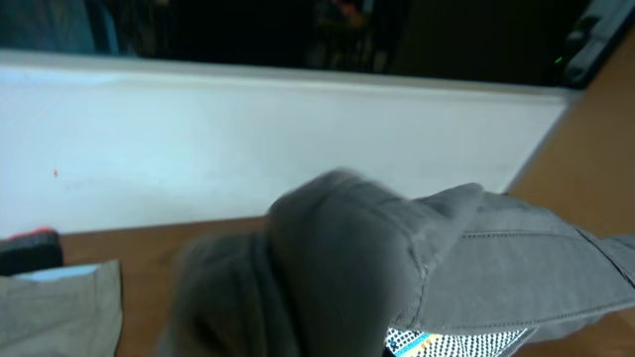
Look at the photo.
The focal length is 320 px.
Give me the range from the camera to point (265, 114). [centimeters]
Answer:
65 centimeters.
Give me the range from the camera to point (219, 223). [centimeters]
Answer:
80 centimeters.
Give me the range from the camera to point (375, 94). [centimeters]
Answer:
71 centimeters.
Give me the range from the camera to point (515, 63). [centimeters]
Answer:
86 centimeters.
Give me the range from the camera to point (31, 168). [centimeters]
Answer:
58 centimeters.
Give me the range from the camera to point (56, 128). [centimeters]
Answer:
55 centimeters.
